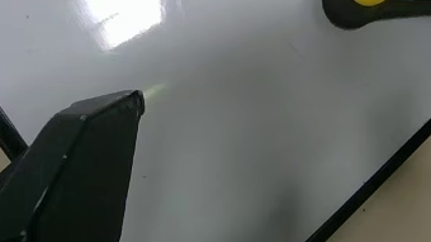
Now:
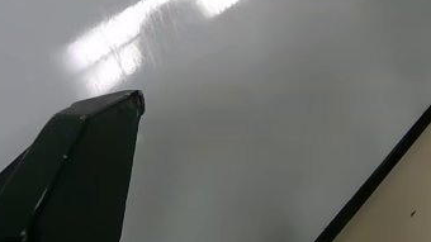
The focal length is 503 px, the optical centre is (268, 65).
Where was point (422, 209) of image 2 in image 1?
out of view
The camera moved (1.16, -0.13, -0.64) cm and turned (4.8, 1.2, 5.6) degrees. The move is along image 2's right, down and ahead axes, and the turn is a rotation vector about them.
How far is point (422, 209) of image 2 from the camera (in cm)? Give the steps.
Match in image 1: out of view, so can't triangulate
Depth by eye: about 17.8 cm
